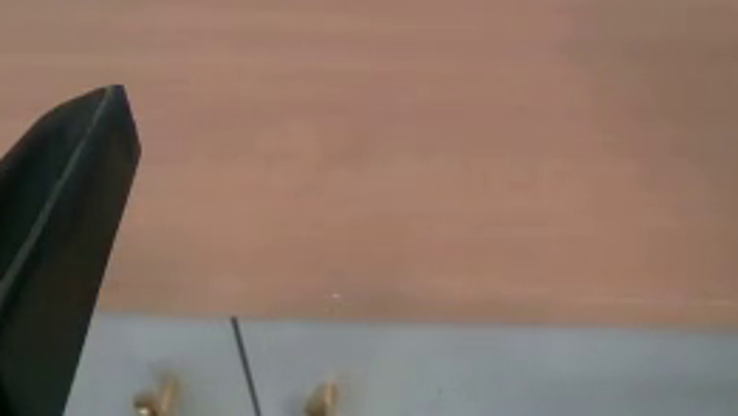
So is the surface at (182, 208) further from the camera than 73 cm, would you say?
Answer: No.
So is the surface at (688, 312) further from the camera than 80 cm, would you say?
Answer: No.
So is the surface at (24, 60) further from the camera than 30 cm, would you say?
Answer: Yes.
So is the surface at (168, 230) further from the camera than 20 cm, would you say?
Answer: Yes.
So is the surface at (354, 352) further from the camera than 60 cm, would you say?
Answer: No.
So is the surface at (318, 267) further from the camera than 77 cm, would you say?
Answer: No.
